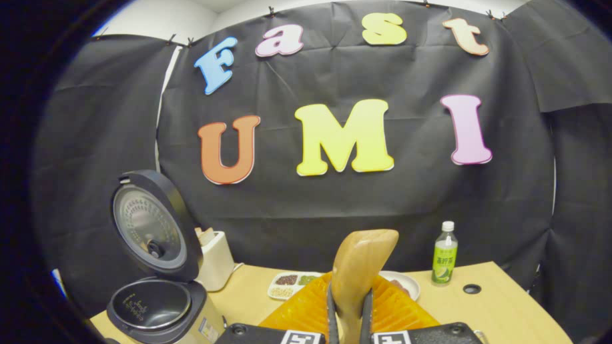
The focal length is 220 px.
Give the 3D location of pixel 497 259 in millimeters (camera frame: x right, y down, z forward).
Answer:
(812, 419, 579)

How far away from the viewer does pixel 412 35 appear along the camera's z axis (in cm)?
68.4

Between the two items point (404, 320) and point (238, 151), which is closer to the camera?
point (404, 320)

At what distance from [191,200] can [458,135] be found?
1157 mm

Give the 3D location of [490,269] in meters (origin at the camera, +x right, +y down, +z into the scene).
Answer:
(0.561, 0.340, 0.415)

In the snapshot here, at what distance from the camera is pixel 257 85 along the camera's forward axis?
858mm

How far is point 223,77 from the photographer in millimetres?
892

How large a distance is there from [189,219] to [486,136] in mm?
960

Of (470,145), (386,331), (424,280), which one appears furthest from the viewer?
(470,145)

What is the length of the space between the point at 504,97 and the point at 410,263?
89.8 centimetres

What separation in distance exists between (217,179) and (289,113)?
43.0 centimetres

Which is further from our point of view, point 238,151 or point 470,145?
point 238,151

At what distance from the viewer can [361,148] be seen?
29.99 inches

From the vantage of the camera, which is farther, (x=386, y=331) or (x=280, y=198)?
(x=280, y=198)

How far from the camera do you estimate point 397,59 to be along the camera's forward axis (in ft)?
2.346

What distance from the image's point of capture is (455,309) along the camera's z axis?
12.25 inches

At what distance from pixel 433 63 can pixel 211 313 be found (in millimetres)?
1112

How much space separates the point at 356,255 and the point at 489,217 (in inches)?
34.25

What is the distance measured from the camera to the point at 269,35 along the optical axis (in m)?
0.848

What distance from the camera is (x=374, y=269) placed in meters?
0.090

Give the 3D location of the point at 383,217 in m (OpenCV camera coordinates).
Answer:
(0.273, 0.182, 0.718)

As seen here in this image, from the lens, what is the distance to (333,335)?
6.0 cm

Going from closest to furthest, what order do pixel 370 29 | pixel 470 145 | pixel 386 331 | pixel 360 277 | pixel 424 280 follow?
pixel 386 331 < pixel 360 277 < pixel 424 280 < pixel 470 145 < pixel 370 29
